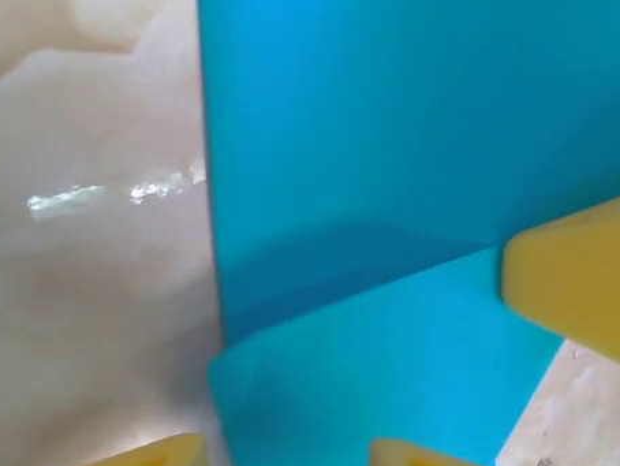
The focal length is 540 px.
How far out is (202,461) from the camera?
0.264ft

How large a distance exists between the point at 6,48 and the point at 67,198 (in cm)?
2.7

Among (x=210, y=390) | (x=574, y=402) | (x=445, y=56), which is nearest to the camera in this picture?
(x=210, y=390)

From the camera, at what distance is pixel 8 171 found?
9.2cm

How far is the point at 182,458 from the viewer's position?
0.253ft

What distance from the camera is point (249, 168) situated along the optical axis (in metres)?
0.118

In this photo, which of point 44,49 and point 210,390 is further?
point 210,390

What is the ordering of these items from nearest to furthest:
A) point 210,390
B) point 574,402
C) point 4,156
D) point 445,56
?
point 4,156
point 210,390
point 445,56
point 574,402

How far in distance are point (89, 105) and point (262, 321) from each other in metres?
0.058

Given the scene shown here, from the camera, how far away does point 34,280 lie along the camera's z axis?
0.095 m

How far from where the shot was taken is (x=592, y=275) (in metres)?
0.090

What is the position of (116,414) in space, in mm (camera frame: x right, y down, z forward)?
(-39, 37, 104)

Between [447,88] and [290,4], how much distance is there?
45mm

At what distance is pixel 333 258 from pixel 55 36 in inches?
2.92

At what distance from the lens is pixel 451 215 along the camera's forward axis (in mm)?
140

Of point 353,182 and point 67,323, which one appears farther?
point 353,182

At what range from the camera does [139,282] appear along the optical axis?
106 mm

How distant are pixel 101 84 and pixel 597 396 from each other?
0.682 feet

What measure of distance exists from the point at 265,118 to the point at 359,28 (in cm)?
3.4

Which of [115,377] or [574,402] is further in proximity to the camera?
[574,402]

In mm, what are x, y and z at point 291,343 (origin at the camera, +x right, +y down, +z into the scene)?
(-4, 26, 124)

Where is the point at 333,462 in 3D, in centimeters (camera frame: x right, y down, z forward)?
(0.6, 5.7, 12.9)

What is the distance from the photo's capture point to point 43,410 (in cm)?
9.6
